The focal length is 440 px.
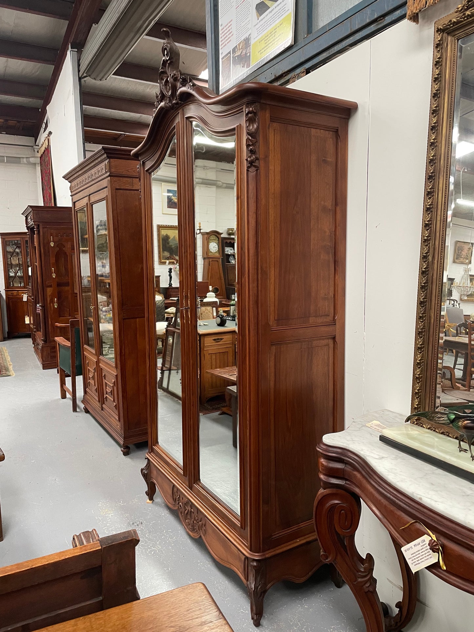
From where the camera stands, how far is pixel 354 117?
1.84 m

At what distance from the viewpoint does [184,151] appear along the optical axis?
6.90 ft

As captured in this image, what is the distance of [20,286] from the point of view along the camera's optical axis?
888 centimetres

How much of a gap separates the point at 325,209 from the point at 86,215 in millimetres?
2802

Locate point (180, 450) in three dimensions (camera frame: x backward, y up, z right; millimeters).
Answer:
(-2443, -753, -315)

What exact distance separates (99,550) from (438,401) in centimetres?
119

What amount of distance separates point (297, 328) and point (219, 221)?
58 cm

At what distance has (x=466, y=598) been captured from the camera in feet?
4.88

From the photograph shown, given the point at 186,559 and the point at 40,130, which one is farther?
the point at 40,130

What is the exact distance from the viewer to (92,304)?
4059mm

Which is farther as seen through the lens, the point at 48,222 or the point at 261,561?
the point at 48,222

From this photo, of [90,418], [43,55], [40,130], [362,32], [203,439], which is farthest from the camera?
[40,130]

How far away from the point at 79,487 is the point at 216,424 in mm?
1467

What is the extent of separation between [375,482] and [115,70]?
5.68m

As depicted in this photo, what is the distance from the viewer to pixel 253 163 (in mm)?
1642

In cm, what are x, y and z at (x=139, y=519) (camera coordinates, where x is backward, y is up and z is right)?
(-260, -121, -58)

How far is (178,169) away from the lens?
2178 millimetres

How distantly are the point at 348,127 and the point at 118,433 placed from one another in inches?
113

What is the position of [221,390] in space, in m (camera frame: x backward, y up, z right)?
(-2.04, -0.35, -0.07)

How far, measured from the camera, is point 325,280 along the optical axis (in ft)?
6.26

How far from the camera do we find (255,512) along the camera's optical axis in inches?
70.9

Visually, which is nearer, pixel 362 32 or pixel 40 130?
pixel 362 32

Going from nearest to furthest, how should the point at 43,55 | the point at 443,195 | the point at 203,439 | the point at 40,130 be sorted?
the point at 443,195 → the point at 203,439 → the point at 43,55 → the point at 40,130
